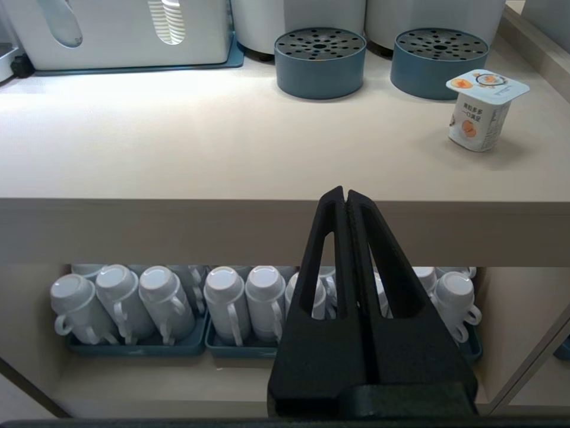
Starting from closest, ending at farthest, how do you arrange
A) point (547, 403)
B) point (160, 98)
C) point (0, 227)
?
point (0, 227) → point (160, 98) → point (547, 403)

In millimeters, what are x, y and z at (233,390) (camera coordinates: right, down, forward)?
(-96, 334, 737)

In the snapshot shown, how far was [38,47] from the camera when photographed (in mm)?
567

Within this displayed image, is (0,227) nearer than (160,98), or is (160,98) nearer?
(0,227)

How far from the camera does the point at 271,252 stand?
0.41 metres

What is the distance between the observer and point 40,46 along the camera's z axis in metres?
0.57

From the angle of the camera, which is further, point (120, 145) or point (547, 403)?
point (547, 403)

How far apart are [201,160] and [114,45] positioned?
287 mm

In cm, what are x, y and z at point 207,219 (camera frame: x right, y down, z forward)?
(-7.3, 0.5, 37.7)

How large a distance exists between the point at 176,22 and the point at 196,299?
50.9 centimetres

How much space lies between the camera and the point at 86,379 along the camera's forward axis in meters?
0.77

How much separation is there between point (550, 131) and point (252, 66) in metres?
0.41

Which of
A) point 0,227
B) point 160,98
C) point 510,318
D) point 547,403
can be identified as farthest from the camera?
point 547,403

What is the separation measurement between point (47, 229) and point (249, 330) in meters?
0.46

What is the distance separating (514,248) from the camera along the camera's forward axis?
38.1 cm

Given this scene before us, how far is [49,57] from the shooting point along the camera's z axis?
0.58m

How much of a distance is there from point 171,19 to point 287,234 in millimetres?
368

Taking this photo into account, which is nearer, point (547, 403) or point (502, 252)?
point (502, 252)

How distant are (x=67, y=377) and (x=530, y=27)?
40.99 inches

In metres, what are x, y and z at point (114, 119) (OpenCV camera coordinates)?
(-0.203, -0.113, 0.479)

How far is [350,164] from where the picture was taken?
0.39m

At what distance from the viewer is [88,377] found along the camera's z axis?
77.6 cm

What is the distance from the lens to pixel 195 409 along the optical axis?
75.1 centimetres
